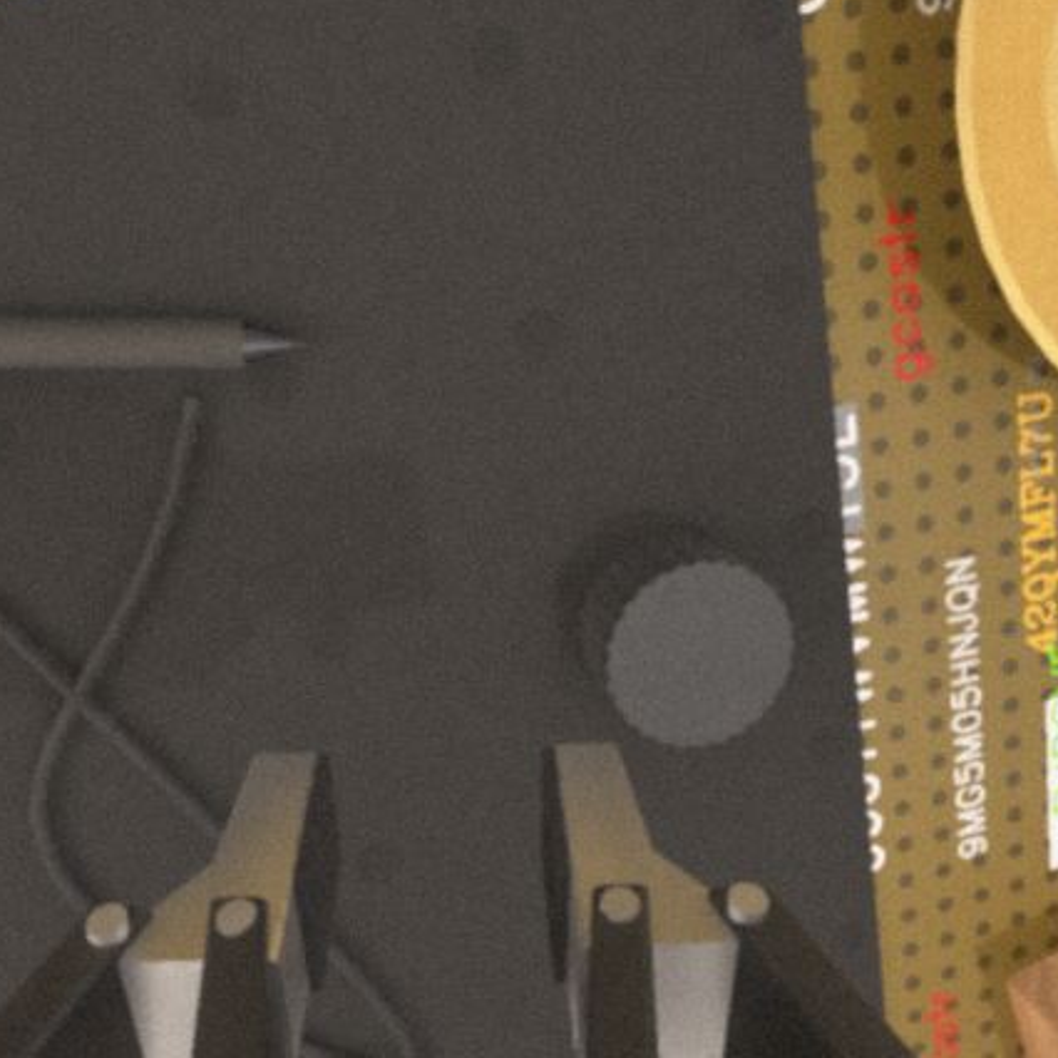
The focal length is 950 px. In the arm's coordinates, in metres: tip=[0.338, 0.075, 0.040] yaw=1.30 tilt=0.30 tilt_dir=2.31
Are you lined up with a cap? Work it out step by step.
Cap: pixel (686, 639)
Going straight down, the gripper lands at: (401, 649)
Offset right in the image ≈ 0.056 m
Offset up in the image ≈ 0.005 m
Image right, in the arm's axes = (cos(yaw), sin(yaw)) = (cos(1.30), sin(1.30)) = (0.267, 0.964)
Image up, in the arm's axes = (-sin(yaw), cos(yaw)) = (-0.964, 0.267)
Move = offset right * image right + offset up * image up = 0.056 * (0.267, 0.964) + 0.005 * (-0.964, 0.267) = (0.010, 0.055) m
Goal = tip + move = (0.338, 0.075) + (0.010, 0.055) = (0.348, 0.130) m
Distance to move = sqrt(0.010^2 + 0.055^2) = 0.056 m
Lined up (within 0.02 m)? 0.056 >= 0.02, so no
